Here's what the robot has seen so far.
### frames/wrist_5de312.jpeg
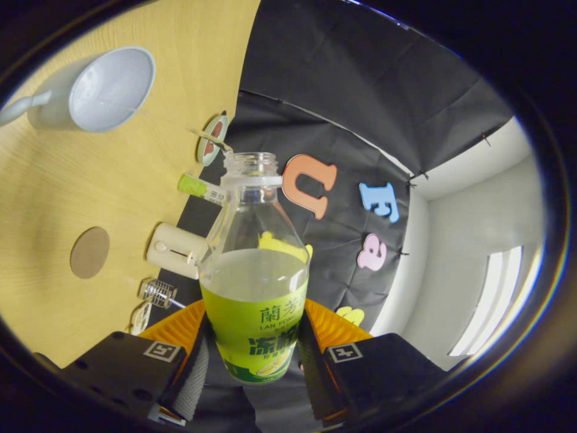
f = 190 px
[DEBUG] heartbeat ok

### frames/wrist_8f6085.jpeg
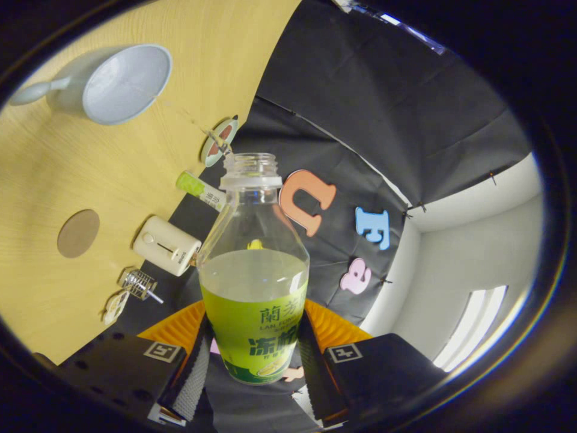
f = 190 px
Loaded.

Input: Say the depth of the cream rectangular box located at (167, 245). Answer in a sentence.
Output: The cream rectangular box located at (167, 245) lies at roughly 16.4 inches from the camera.
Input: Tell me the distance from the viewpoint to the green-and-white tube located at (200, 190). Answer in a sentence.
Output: Seen from the camera, the green-and-white tube located at (200, 190) lies at a depth of 20.2 inches.
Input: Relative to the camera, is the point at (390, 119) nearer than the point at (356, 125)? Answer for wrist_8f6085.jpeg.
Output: Yep
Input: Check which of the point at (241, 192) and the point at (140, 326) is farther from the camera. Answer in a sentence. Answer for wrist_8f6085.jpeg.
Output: As for the point at (241, 192) and the point at (140, 326), the farther away is the point at (140, 326).
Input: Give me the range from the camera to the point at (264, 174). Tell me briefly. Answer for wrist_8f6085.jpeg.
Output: The point at (264, 174) sits 3.9 inches from the camera.
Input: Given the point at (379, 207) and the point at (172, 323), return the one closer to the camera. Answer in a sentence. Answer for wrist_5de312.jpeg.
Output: Between the point at (379, 207) and the point at (172, 323), the one closer to the camera is the point at (172, 323).
